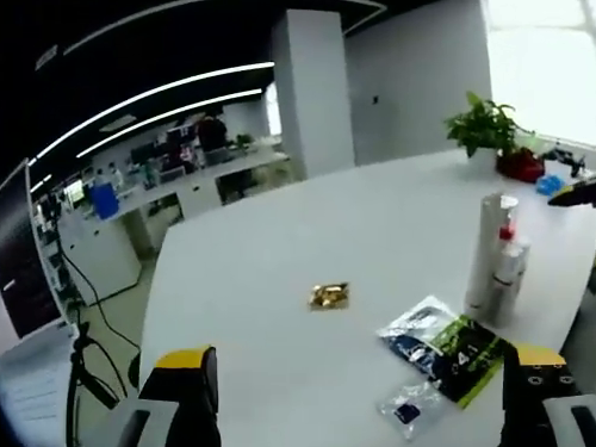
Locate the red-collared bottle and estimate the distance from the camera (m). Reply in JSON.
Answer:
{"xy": [511, 267], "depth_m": 0.212}

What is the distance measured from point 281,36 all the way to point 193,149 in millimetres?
2431

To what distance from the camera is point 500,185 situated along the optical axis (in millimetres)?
743

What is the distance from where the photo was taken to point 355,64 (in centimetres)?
301.9

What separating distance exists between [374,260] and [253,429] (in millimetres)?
380

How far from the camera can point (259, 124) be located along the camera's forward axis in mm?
4997

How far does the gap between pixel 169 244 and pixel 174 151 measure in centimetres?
393.4

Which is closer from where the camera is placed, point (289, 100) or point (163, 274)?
point (163, 274)

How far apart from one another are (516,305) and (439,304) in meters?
0.132

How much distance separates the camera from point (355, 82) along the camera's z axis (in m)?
3.134

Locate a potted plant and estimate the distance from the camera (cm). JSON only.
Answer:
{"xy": [486, 128], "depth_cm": 80.3}

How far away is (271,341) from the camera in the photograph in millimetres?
346

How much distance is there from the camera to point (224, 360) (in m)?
0.326

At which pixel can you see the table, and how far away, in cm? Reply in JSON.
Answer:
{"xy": [305, 222], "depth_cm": 74.4}

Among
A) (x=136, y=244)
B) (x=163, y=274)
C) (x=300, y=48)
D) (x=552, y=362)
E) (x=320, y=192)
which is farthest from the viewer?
(x=136, y=244)

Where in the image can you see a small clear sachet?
(411,407)

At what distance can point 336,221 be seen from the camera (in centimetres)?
70.6

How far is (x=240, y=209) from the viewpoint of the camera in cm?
103.5

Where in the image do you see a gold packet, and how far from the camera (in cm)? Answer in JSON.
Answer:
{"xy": [330, 297], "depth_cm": 41.0}

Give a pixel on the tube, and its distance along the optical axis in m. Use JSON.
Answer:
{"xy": [491, 247], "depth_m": 0.226}

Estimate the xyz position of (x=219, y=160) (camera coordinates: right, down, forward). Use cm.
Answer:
(-119.1, -93.6, 358.1)

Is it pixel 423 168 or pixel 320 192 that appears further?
pixel 423 168

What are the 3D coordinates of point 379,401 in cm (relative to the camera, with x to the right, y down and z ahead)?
(8.1, 19.6, 21.8)
